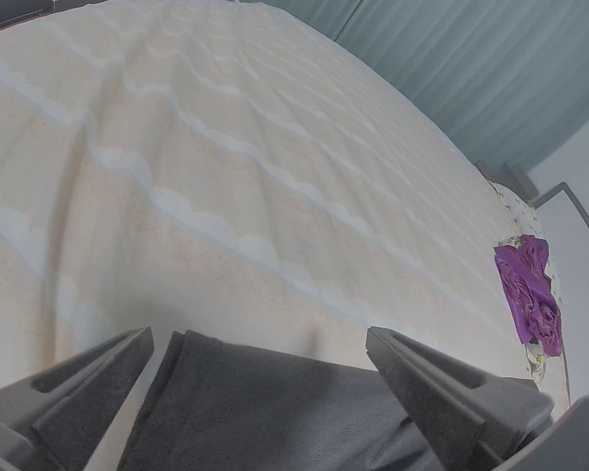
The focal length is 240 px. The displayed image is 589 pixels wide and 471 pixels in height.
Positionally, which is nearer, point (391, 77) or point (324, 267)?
point (324, 267)

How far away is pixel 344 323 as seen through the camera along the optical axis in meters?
0.151

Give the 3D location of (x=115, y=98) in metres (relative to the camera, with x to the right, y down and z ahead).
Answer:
(-0.130, -0.101, 0.127)

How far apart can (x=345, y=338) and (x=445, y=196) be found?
1.342ft

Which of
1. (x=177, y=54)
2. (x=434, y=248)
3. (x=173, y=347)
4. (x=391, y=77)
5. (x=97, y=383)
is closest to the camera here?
(x=97, y=383)

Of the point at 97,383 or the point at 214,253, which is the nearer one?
the point at 97,383

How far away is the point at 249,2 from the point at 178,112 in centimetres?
147.7

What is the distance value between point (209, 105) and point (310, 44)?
0.591m

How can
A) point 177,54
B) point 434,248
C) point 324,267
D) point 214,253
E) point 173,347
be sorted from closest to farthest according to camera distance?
point 173,347, point 214,253, point 324,267, point 177,54, point 434,248

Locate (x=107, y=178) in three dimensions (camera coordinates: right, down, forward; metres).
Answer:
(-0.101, -0.030, 0.102)

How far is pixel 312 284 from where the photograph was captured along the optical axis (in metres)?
0.150

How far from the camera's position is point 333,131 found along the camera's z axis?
0.913 feet

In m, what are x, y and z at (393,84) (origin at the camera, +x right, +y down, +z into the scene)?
(0.616, -0.876, 1.215)

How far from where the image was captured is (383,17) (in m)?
0.940

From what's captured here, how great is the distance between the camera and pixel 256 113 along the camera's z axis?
211 mm

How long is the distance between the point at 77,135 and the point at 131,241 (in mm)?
81

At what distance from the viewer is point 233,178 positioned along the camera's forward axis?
0.155m

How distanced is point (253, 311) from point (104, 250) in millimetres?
79

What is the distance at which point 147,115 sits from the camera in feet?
0.446

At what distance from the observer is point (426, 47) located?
101.6cm

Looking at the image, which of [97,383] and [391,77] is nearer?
[97,383]

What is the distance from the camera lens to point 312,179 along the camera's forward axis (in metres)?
0.204

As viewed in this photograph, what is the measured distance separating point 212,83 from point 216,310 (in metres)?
0.216
